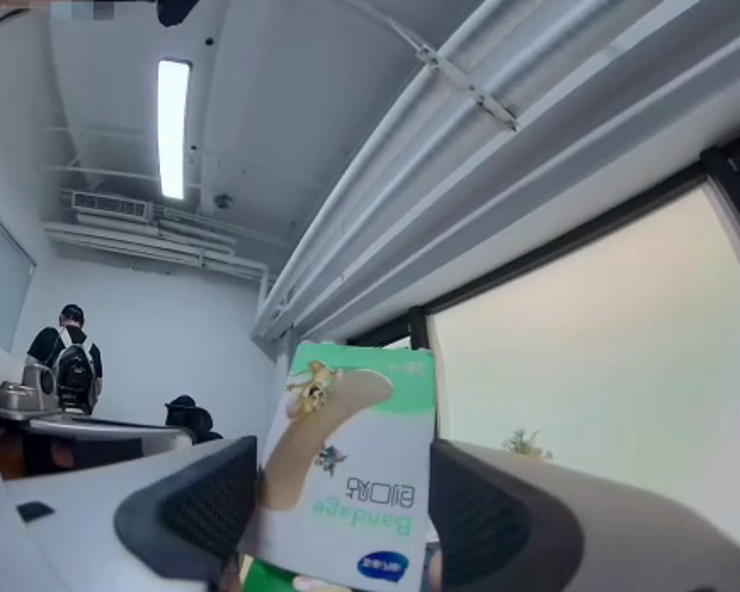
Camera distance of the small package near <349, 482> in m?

0.08 m

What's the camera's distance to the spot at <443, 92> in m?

0.68 m

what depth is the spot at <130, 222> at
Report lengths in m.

2.02 m

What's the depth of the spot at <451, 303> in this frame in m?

1.54 m

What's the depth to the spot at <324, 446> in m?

0.09 m

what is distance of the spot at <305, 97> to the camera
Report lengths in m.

1.71 m

